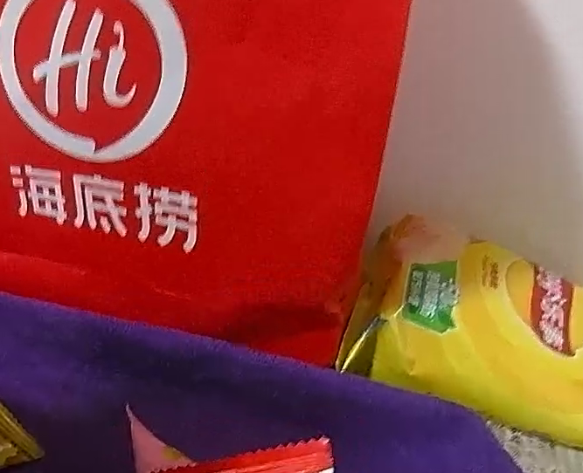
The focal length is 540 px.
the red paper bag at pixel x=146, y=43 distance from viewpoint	7 in
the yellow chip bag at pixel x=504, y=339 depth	10 in
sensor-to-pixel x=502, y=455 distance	8 in
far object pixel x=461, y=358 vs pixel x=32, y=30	Pixel x=461, y=358
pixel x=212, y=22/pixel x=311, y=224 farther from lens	Pixel x=311, y=224
